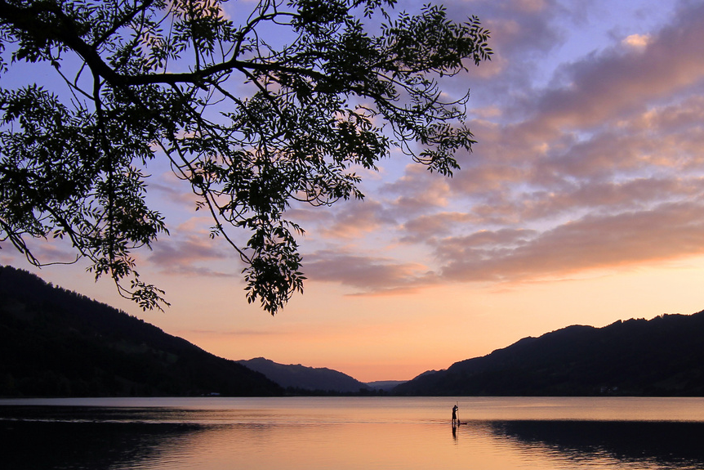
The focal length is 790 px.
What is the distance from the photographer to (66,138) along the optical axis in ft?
50.5

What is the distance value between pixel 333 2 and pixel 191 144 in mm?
3583

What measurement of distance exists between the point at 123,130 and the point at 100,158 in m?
0.70

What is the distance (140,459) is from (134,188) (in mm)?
62347

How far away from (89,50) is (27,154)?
3008 millimetres

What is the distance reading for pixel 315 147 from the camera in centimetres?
1417

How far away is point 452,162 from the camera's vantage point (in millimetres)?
15341

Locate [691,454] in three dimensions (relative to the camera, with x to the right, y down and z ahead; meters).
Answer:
(34.31, 22.14, 75.19)

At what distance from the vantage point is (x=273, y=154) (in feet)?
46.3

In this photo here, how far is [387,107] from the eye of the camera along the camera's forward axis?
14.7 metres

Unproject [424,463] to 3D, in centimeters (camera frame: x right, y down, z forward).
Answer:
(665, 2097, 7049)

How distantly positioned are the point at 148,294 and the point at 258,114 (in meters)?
3.88

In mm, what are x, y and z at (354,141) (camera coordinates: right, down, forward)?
(79, -1613, 14126)

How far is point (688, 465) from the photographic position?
65.2 meters

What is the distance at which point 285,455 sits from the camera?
78107 mm

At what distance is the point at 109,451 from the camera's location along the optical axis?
3158 inches

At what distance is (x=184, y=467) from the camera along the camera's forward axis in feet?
216
